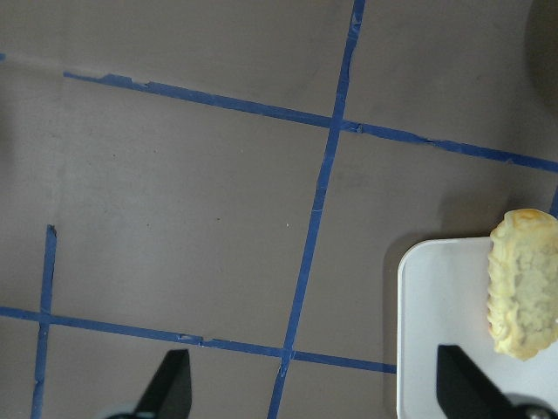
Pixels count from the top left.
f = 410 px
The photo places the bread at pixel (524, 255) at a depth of 359 millimeters.
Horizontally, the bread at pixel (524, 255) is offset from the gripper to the right.
